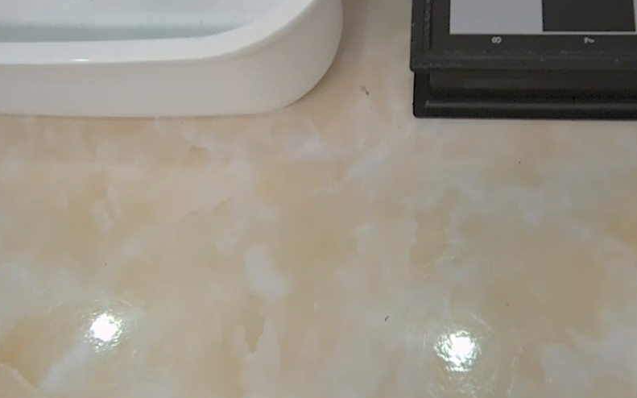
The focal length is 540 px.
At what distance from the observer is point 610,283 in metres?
0.20

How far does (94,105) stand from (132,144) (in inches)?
1.08

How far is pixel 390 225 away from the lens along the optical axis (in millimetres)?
233

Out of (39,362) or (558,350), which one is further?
(39,362)

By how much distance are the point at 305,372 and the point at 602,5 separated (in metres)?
0.18

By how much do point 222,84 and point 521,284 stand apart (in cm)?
14.0

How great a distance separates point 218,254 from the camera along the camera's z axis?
0.808ft

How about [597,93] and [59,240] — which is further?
[59,240]

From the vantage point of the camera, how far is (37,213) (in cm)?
27.2

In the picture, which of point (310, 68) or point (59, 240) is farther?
point (59, 240)

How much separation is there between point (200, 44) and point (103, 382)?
137 millimetres

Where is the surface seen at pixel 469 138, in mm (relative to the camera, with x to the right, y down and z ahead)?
(69, -25, 239)

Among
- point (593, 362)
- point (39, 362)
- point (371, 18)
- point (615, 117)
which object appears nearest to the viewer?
point (593, 362)

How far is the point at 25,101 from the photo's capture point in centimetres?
25.4

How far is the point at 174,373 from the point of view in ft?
0.76

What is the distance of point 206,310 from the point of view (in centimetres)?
23.8

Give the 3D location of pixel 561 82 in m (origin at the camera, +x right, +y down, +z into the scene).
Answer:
(0.098, -0.043, 0.208)

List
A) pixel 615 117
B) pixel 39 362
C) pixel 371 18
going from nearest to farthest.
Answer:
pixel 615 117 → pixel 39 362 → pixel 371 18

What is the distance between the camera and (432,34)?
0.22 m

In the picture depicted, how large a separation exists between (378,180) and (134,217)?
0.11m

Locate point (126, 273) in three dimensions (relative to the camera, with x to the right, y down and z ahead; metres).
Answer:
(-0.082, 0.032, 0.252)

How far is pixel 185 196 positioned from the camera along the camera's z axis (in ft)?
0.85

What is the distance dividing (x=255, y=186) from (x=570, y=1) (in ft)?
0.50
